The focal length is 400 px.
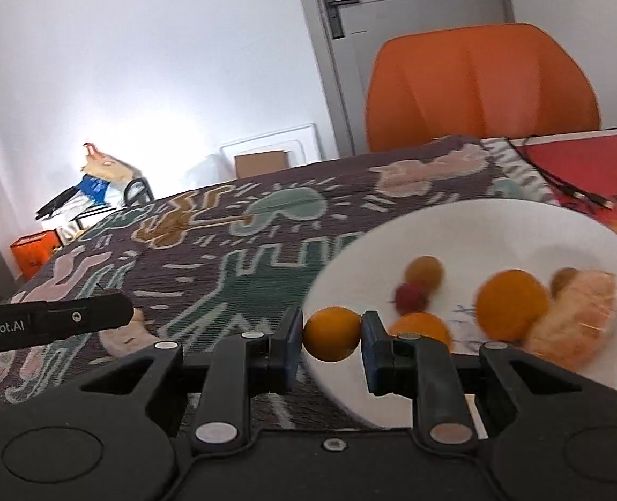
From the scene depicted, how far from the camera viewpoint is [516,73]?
2.199ft

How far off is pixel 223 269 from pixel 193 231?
0.126 m

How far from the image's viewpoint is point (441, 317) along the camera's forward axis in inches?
9.56

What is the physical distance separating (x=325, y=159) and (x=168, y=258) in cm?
144.7

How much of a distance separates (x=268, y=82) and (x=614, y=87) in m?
1.369

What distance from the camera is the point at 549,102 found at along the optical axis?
64.7 centimetres

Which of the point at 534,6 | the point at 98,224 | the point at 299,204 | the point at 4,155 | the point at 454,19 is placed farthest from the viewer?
the point at 4,155

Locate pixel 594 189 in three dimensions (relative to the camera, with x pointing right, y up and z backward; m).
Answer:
(0.295, 0.059, -0.334)

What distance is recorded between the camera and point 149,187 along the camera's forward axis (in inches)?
77.74

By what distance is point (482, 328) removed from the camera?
20.7 centimetres

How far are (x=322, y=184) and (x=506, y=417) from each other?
1.432 ft

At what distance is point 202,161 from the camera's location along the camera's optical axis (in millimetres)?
1879

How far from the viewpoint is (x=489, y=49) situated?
0.685m

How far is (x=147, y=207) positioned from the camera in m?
0.621

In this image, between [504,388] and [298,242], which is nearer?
[504,388]

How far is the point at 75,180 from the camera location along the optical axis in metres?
2.053

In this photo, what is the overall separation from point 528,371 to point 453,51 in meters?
0.804

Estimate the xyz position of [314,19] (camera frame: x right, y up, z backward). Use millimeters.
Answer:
(15, 964, -1477)

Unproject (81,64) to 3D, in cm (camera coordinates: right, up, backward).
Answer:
(-121.6, 94.3, -169.2)

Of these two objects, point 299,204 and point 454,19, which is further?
point 454,19

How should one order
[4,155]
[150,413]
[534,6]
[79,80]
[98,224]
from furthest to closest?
1. [4,155]
2. [79,80]
3. [534,6]
4. [98,224]
5. [150,413]

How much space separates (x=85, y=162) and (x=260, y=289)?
6.899 ft

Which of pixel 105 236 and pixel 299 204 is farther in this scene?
pixel 105 236
